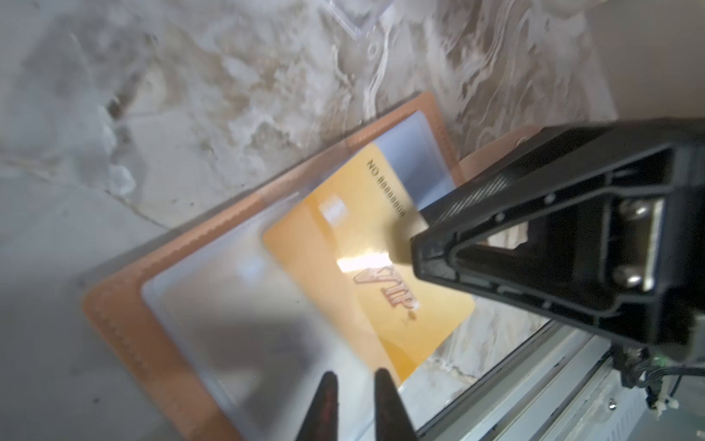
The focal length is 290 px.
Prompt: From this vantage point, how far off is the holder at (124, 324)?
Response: 9.1 cm

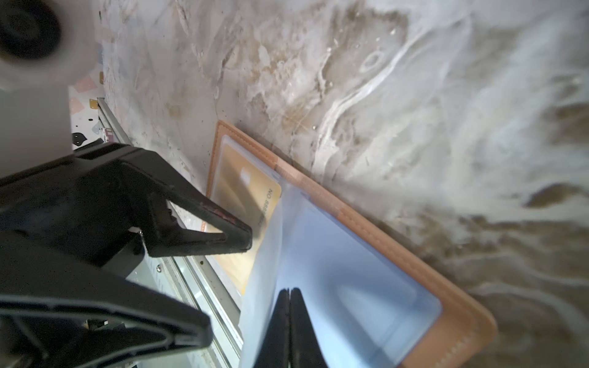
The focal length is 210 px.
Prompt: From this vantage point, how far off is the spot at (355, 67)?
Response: 8.5 cm

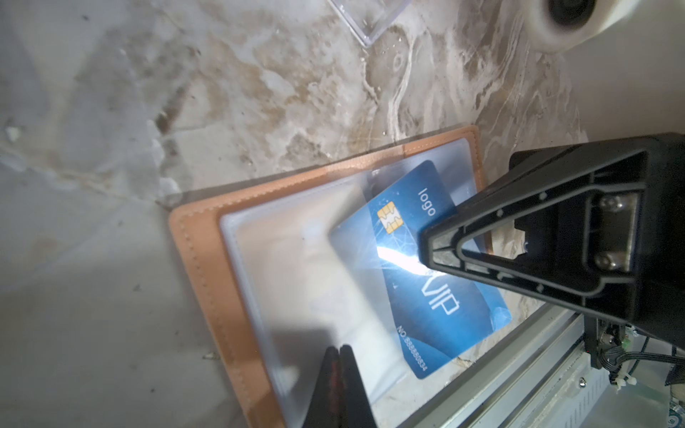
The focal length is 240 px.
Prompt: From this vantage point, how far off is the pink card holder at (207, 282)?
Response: 8.4 cm

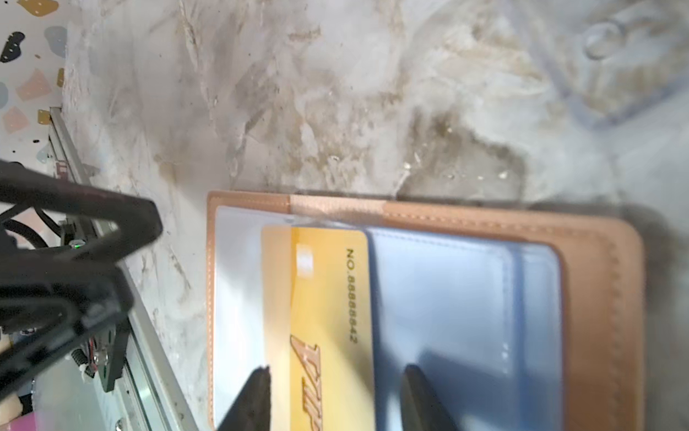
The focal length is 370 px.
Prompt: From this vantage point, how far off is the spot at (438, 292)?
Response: 9.4 cm

